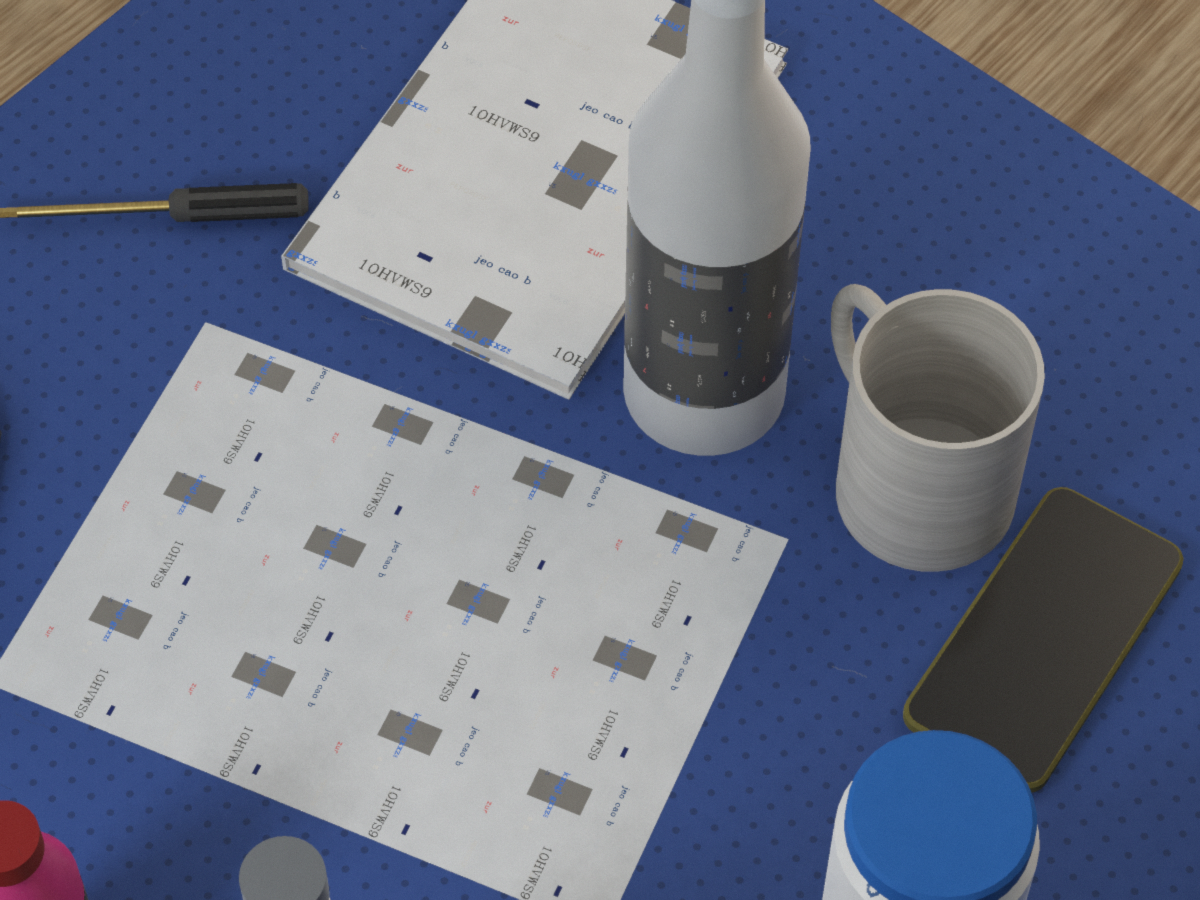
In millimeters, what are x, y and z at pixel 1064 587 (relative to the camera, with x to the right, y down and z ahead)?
(208, 61, 1391)

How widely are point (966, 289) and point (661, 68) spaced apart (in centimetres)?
19.1

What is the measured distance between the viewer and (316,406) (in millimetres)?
1449

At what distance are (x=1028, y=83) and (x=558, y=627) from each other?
4.121 ft

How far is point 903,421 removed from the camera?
144.2 cm

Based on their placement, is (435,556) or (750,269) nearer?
(750,269)

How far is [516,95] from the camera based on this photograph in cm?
153.2

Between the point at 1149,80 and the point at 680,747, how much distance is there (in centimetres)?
131.7

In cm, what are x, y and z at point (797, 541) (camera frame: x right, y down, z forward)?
(9.0, 4.2, 141.2)

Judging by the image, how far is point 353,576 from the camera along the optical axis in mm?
1401

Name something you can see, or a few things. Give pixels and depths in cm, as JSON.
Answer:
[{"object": "phone", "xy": [1046, 633], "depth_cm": 137.8}]

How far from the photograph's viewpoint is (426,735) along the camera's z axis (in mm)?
1359

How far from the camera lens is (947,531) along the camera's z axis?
1.374 metres

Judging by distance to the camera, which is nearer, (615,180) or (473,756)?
(473,756)

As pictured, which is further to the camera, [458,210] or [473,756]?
[458,210]

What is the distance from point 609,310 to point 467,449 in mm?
97

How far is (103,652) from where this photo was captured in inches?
54.32

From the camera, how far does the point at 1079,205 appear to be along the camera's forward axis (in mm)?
1513
